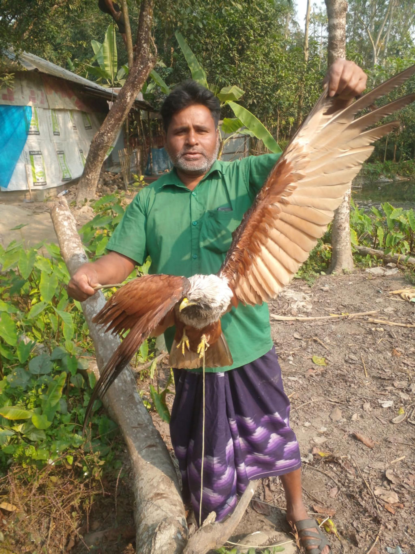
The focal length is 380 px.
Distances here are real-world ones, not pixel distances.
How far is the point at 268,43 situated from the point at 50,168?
29.7 ft

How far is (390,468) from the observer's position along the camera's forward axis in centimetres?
253

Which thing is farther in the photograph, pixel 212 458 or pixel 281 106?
pixel 281 106

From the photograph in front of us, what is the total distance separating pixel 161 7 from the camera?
8.42m

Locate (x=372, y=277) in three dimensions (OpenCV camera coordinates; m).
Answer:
(2.34, 0.01, 5.38)

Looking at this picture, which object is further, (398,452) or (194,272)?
(398,452)

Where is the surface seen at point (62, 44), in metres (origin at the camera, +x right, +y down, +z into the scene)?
(-7.18, -11.48, 18.70)

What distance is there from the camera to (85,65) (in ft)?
49.8

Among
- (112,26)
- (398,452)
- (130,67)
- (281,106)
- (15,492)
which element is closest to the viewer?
(15,492)

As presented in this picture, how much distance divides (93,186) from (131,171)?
5502 millimetres

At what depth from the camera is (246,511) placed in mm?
2371

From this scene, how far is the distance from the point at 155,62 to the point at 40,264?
7.32m

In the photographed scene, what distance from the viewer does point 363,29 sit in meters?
33.1

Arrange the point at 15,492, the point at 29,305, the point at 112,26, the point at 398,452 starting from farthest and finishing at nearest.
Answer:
the point at 112,26 > the point at 29,305 > the point at 398,452 > the point at 15,492

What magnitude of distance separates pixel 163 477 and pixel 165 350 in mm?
1584

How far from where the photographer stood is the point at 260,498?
2.45 meters

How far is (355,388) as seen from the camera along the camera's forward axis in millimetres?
3344

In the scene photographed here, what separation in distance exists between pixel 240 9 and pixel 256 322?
42.3 ft

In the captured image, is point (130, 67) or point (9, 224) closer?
point (9, 224)

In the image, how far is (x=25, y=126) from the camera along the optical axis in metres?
10.1

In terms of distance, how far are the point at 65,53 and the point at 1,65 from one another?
10.2 m

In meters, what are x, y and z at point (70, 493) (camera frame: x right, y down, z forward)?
(-0.85, 1.34, 2.34)

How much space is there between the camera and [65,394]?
2.85 m
